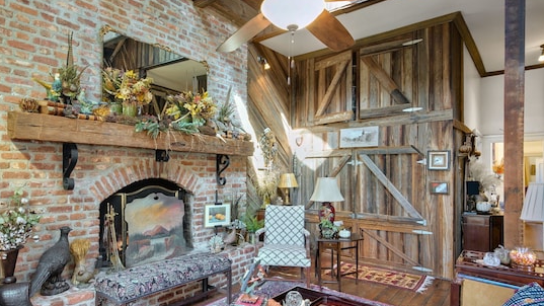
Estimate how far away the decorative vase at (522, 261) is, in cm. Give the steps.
Endpoints: (510, 259), (537, 259)
Actual size ~ 19.8 cm
Size in the image = 537 - 510 = 27 px
Focal length ~ 320 px
Depth = focal length * actual size / size in the image = 320 * 19.8 / 27 = 234.7 cm
